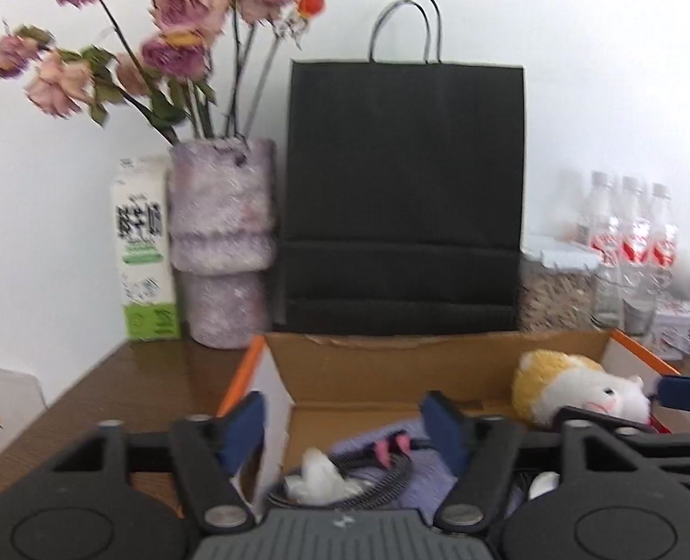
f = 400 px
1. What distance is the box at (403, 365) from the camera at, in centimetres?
It's roughly 32.4 cm from the lens.
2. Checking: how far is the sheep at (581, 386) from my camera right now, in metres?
Maybe 0.230 m.
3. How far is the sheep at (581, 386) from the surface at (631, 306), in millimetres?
The distance is about 260 mm.
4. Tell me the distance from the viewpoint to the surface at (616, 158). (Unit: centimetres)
Its depth is about 48.0 cm.
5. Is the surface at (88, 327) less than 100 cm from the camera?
Yes.
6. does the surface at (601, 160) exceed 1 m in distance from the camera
No.
